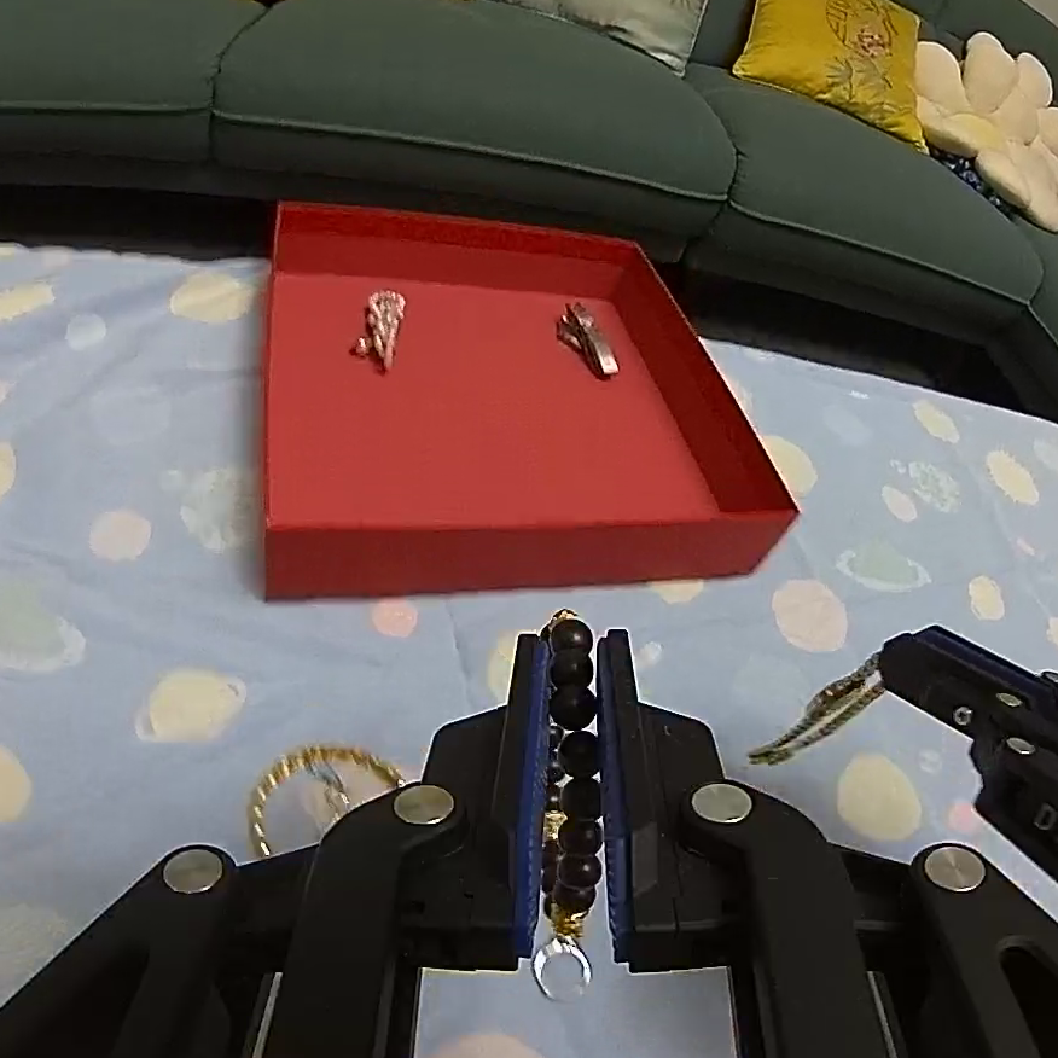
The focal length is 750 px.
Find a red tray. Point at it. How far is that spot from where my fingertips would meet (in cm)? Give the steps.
Where the fingertips would meet: pixel (578, 670), depth ≈ 13.1 cm
Red tray: pixel (477, 466), depth ≈ 37.2 cm
Ahead = object depth - fingertip depth = 37.2 - 13.1 = 24.1 cm
Right of the fingertips ≈ -5.0 cm
Down from the fingertips ≈ -3.9 cm
Distance = sqrt(ahead^2 + right^2 + down^2) = sqrt(24.1^2 + (-5.0)^2 + (-3.9)^2) = 24.9 cm
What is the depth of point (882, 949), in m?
0.062
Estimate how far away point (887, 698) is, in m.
0.349
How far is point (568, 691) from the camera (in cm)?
12.0
